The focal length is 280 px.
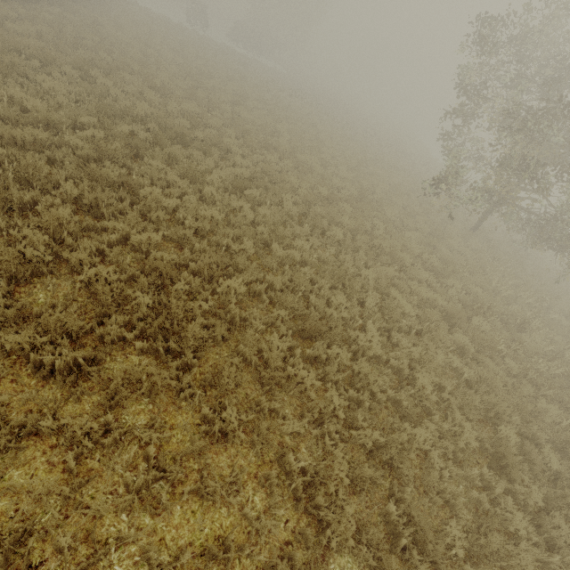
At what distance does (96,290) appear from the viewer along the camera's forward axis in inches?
180

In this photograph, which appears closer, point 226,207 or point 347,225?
point 226,207

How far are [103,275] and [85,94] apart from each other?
801cm

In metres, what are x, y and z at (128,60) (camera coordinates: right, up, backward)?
(-7.56, 10.87, -13.78)

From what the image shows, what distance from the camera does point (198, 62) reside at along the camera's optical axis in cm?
2122

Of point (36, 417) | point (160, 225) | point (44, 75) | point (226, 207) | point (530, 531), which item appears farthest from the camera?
point (44, 75)

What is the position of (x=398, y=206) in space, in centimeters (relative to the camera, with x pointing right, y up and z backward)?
(607, 422, -1524)

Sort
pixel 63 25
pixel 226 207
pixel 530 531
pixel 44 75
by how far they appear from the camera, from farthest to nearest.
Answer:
1. pixel 63 25
2. pixel 44 75
3. pixel 226 207
4. pixel 530 531

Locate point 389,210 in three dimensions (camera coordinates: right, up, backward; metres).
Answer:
(4.83, 3.43, -13.16)

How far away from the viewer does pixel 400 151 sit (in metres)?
27.2

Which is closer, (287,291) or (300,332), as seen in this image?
(300,332)

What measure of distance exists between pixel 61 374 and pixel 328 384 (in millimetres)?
4248

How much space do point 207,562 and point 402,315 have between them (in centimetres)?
651

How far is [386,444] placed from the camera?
4.87 m

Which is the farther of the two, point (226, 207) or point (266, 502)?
point (226, 207)

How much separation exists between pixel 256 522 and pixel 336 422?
1.83m

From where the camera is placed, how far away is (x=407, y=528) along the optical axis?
4.09 m

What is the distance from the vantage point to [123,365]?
13.3ft

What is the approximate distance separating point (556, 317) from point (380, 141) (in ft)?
71.5

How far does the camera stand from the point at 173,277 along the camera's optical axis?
17.5 feet

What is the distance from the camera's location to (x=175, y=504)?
3.48m

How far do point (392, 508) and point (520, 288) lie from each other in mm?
12743
